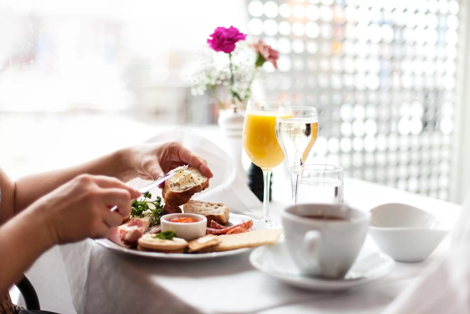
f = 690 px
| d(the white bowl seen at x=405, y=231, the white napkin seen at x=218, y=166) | 51 cm |
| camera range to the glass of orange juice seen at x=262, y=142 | 119 cm |
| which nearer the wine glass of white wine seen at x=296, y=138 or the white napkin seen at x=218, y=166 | the wine glass of white wine |
